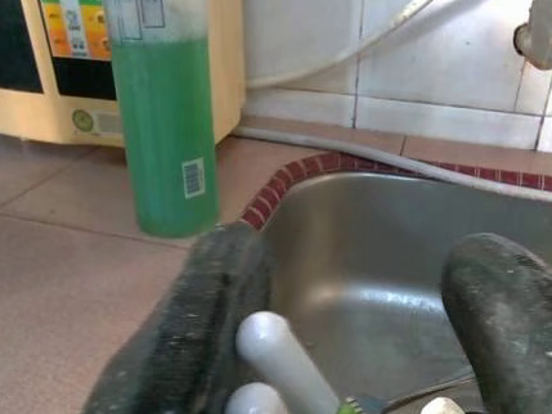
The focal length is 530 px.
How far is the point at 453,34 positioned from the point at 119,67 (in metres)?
0.326

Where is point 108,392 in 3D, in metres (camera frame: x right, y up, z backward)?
(-0.020, -0.023, -0.065)

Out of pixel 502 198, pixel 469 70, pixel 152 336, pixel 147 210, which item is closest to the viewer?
pixel 152 336

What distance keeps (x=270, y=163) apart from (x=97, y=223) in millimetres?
164

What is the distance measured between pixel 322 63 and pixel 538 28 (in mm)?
210

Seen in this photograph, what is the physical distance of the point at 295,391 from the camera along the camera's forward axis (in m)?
0.074

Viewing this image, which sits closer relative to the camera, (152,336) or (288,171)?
(152,336)

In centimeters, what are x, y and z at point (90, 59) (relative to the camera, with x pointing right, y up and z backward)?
(-14.3, 11.4, -41.6)

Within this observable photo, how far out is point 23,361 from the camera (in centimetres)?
27.1

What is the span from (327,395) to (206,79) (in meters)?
0.291

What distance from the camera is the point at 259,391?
0.069m

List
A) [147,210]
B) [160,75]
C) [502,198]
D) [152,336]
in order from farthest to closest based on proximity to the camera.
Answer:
[502,198], [147,210], [160,75], [152,336]

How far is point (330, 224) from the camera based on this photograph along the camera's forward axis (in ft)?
1.612

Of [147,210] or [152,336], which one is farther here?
[147,210]

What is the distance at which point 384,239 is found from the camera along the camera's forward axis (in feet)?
1.659

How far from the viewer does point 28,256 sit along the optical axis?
0.353 meters

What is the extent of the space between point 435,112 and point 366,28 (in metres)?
0.111

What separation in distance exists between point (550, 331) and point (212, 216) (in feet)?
1.072

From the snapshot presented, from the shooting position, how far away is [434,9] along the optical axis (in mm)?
485

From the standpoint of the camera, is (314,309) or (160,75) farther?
(314,309)

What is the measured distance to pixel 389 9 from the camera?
0.497m

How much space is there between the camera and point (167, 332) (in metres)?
0.069

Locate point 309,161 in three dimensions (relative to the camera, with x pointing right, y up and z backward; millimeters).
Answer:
(32, 43, -490)
